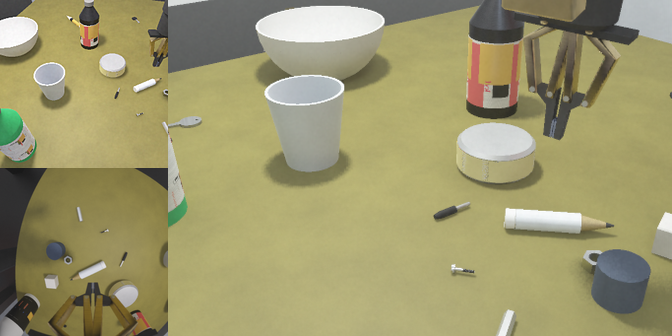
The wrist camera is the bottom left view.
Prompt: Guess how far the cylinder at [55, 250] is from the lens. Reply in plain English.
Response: Judging by eye, the cylinder at [55, 250] is 0.194 m from the camera.

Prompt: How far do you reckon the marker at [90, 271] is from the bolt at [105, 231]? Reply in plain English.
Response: The marker at [90, 271] and the bolt at [105, 231] sit about 0.103 m from each other.

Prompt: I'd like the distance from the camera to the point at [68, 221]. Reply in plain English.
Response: Judging by eye, the point at [68, 221] is 0.214 m from the camera.

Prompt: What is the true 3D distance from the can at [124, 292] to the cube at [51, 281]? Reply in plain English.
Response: As the crow flies, the can at [124, 292] to the cube at [51, 281] is 0.190 m.

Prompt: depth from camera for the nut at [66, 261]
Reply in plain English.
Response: The z-distance from the camera to the nut at [66, 261] is 0.225 m.

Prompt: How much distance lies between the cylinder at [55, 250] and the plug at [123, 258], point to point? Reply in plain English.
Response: Measured point to point, the cylinder at [55, 250] and the plug at [123, 258] are 0.168 m apart.

